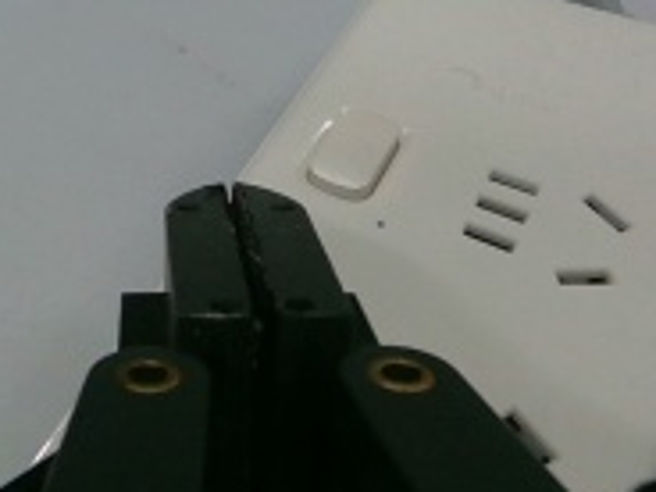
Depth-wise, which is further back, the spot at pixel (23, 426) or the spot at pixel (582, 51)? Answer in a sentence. The spot at pixel (582, 51) sits farther back.
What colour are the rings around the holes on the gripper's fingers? Gold or brass
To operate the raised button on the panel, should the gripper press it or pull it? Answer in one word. Press
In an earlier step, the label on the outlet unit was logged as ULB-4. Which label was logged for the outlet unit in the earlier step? The logged label was ULB-4.
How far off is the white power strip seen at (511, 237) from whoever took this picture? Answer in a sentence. It's 12.9 cm away.
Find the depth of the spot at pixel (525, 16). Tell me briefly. Around 16.2 cm.
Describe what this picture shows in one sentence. A black two-fingered gripper with its jaws closed is held over a white electrical outlet panel with a switch and socket slots.
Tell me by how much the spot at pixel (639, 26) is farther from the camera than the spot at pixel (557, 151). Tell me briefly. Roughly 2.2 cm.
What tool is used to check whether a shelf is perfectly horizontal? A spirit level
